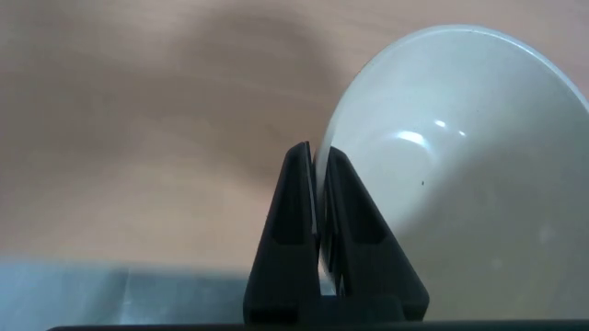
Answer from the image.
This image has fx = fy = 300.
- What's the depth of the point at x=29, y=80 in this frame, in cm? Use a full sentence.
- Seen from the camera, the point at x=29, y=80 lies at a depth of 22.1cm.
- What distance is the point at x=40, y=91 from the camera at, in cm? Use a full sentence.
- From where the picture was taken, the point at x=40, y=91 is about 22.2cm away.
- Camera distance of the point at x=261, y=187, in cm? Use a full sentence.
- The point at x=261, y=187 lies at roughly 25.4cm from the camera.
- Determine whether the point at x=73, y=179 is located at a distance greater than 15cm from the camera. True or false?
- true
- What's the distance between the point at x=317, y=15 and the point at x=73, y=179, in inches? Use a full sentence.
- Going straight from the point at x=317, y=15 to the point at x=73, y=179 covers 9.8in.
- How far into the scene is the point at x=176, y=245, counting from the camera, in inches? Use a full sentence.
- The camera is separated from the point at x=176, y=245 by 9.3in.
